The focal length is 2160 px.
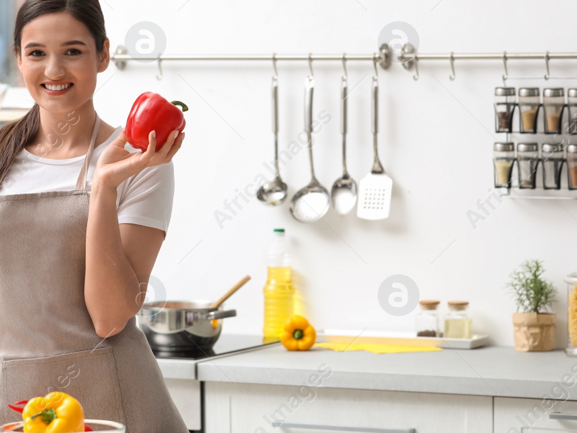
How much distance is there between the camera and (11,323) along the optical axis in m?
3.13

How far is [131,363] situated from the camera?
3138 mm

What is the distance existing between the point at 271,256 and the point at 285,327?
0.51 meters

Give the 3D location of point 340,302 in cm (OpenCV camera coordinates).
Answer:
(13, 21, 530)

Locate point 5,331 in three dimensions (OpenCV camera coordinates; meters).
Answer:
(-0.41, 0.17, 3.15)

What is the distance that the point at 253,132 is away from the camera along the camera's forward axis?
214 inches

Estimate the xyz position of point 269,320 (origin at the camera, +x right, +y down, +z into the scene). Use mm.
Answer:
(-47, 253, 5292)

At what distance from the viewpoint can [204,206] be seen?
5514 mm

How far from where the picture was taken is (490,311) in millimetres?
5061

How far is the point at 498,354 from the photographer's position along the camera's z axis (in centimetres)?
476

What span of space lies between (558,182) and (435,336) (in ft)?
1.56

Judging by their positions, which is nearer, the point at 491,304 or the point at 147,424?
the point at 147,424

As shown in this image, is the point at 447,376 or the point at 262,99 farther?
the point at 262,99

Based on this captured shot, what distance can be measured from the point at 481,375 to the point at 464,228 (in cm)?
93

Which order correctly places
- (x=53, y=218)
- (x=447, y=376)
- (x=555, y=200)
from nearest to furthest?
(x=53, y=218), (x=447, y=376), (x=555, y=200)

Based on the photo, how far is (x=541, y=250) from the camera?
16.4ft

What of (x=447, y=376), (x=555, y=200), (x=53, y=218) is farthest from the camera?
(x=555, y=200)

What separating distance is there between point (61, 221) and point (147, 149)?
27 centimetres

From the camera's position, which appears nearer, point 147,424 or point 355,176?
point 147,424

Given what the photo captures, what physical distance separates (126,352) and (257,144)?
2330mm

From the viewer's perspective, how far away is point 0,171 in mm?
3226

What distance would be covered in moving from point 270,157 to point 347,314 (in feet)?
1.46

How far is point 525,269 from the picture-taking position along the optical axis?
16.4 feet
